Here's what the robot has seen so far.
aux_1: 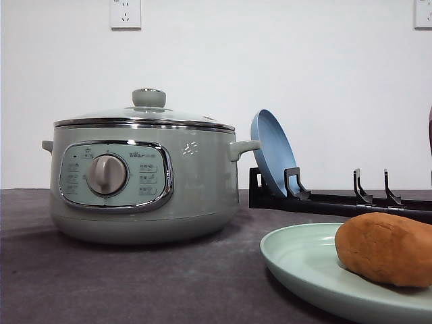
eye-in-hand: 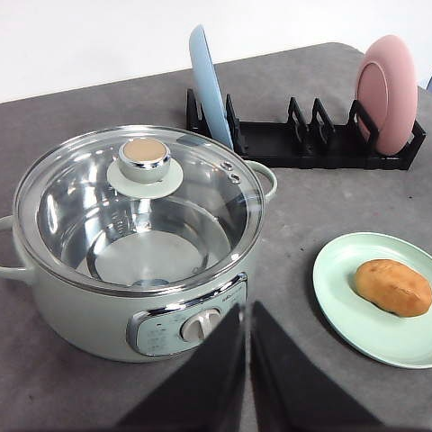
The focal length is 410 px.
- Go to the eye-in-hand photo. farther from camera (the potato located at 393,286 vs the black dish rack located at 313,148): the black dish rack
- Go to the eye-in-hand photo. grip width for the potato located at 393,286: 2.5 in
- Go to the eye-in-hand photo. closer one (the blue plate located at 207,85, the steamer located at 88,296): the steamer
